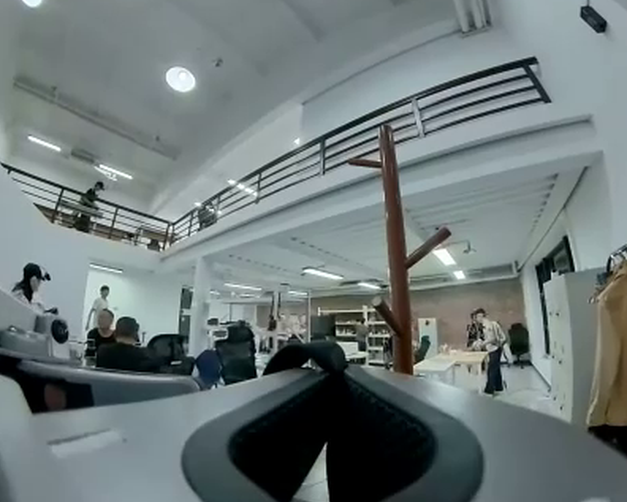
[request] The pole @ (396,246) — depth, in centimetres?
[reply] around 39.4 cm
